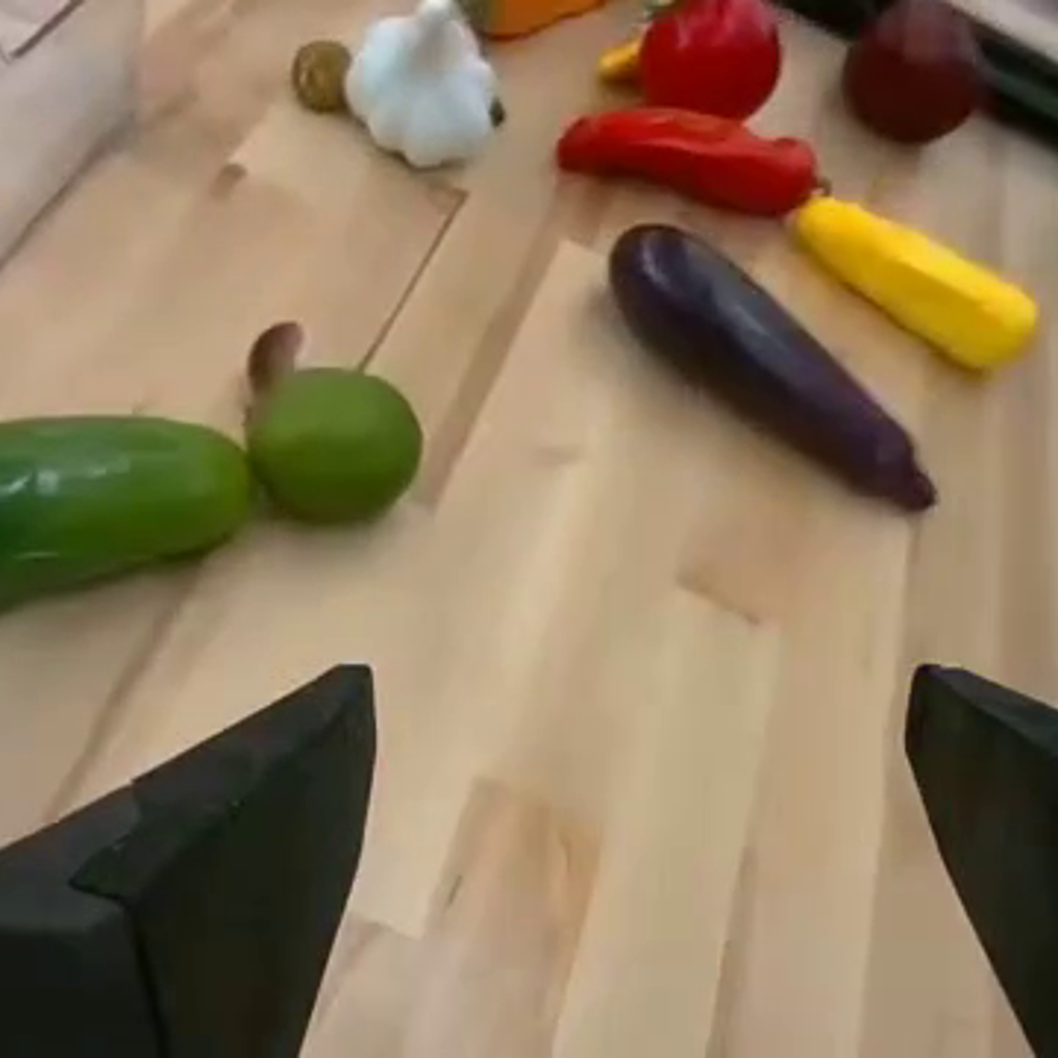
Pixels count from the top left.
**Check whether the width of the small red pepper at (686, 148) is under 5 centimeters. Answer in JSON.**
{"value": true}

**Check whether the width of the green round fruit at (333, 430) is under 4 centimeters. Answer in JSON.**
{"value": false}

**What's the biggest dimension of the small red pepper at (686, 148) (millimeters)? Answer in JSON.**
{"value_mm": 118}

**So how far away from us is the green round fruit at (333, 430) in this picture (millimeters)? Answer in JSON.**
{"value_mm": 280}

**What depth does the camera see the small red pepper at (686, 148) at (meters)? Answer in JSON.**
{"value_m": 0.426}

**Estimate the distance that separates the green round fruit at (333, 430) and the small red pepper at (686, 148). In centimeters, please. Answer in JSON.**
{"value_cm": 23.9}

